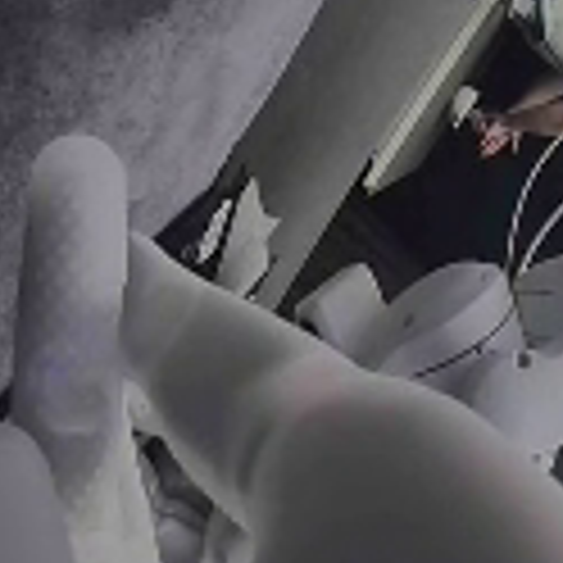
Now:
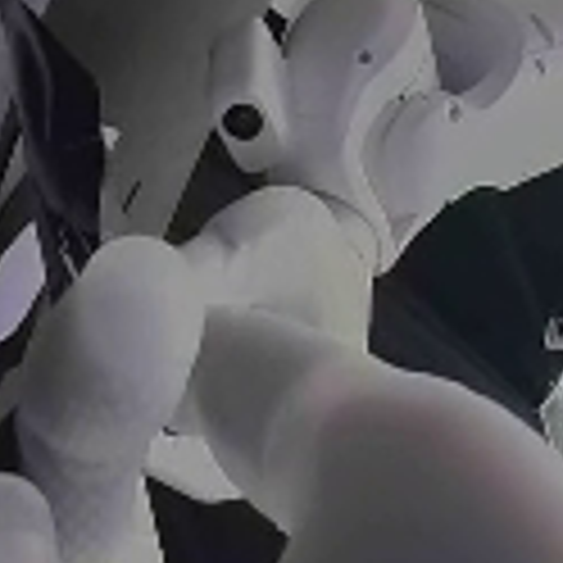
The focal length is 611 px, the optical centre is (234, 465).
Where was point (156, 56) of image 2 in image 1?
[320, 149]
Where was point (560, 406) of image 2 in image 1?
out of view
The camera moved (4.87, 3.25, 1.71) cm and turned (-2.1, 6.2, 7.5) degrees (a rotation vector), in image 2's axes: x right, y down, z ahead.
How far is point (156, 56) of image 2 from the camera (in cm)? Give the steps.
Same point in image 1: (320, 149)
Lens distortion: too large to triangulate
Depth by eye ≈ 41.4 cm
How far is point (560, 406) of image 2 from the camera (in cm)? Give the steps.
Same point in image 1: out of view, so can't triangulate
Depth by eye ≈ 275.9 cm
